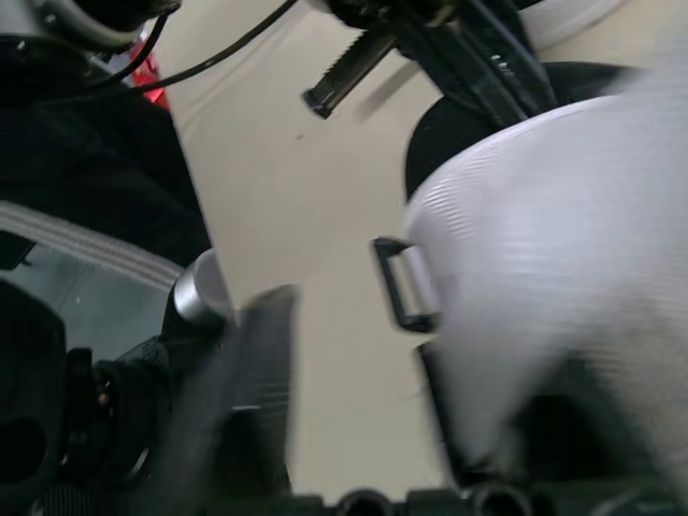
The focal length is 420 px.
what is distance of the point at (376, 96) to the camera ~0.218 m
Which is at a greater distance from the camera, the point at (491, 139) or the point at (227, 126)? the point at (227, 126)
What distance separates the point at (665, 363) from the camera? ~0.085 m
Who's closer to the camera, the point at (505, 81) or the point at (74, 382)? the point at (505, 81)
